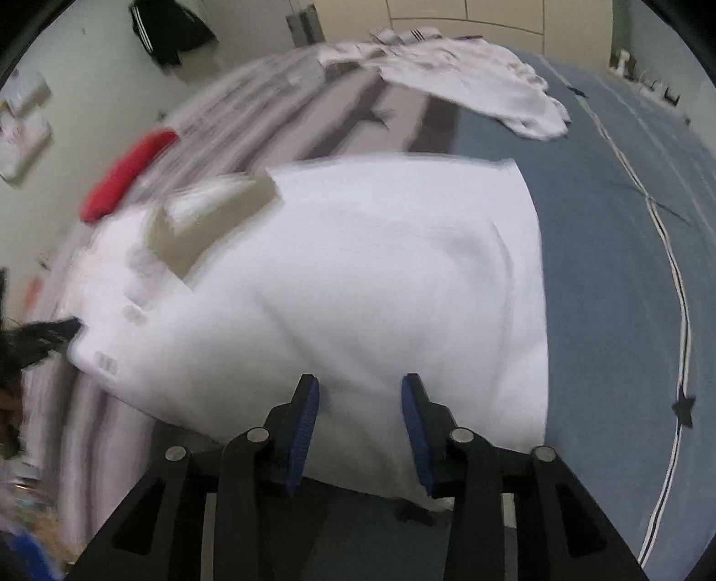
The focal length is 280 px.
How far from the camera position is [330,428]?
0.122m

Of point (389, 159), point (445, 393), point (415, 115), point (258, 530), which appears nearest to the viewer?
point (258, 530)

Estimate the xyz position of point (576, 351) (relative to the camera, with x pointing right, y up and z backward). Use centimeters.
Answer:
(11.5, -3.0, -11.2)

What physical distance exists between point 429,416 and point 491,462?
1.17 inches

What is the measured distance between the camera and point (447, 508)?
0.092 m

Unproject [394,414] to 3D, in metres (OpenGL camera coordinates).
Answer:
(0.017, -0.057, -0.119)

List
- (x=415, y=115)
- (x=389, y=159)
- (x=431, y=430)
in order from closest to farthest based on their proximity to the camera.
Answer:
(x=431, y=430)
(x=389, y=159)
(x=415, y=115)

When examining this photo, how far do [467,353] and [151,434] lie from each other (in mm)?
222

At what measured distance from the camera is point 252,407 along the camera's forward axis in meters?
0.136

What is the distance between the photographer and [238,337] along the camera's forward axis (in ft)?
0.523

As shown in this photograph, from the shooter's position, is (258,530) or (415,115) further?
(415,115)

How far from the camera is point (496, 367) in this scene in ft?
0.385

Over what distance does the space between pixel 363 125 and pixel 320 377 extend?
0.273m

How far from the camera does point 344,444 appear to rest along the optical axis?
0.384ft

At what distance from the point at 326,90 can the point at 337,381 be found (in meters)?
0.484

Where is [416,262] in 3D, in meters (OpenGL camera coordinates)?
(0.032, 0.016, -0.154)

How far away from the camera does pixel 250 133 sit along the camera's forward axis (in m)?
0.373

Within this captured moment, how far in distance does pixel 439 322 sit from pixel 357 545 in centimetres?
11.9

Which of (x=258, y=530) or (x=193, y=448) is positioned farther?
(x=193, y=448)

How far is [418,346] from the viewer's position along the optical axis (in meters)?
0.132

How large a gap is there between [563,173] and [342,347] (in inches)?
8.99

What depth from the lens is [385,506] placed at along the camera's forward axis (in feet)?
0.329

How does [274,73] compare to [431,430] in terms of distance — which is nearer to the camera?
[431,430]
